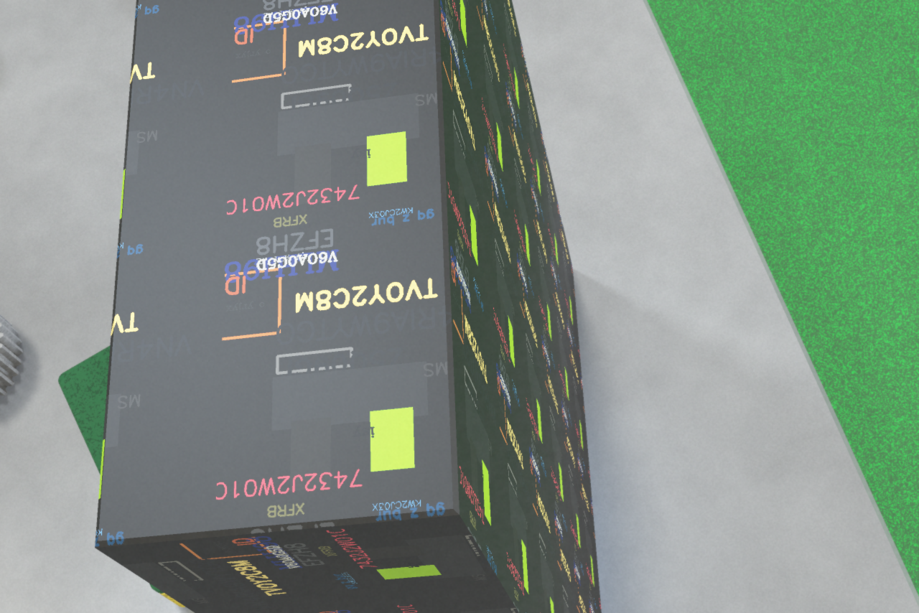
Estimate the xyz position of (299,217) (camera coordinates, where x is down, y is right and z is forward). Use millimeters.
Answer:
(-15, -27, 234)

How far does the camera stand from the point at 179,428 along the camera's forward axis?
221 millimetres

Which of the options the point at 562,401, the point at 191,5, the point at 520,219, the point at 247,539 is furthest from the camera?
the point at 562,401

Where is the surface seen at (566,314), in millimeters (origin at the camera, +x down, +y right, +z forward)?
(3, 38, 499)

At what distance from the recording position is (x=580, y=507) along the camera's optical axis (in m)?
0.46

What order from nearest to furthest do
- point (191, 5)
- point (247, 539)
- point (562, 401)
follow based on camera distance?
point (247, 539)
point (191, 5)
point (562, 401)

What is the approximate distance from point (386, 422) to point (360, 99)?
6.1 centimetres

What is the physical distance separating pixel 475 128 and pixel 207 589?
106 mm

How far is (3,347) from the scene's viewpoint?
58.6cm

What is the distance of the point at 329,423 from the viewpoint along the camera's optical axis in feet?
0.71

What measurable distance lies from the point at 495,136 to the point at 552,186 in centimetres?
18.2

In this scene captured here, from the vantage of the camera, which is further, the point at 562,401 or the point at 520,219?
the point at 562,401

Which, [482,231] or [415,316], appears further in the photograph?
[482,231]

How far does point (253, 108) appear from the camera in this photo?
0.24 metres

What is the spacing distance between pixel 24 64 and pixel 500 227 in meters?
0.43

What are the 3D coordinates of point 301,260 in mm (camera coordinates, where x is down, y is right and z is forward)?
(-8, -26, 231)

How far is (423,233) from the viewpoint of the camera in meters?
0.23

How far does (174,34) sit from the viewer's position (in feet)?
0.84

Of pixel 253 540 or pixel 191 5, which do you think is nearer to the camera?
pixel 253 540

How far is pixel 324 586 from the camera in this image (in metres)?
0.24

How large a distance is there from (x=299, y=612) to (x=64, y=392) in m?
0.32

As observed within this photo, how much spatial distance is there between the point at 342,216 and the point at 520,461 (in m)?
0.09

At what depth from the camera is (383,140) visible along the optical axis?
0.24 metres
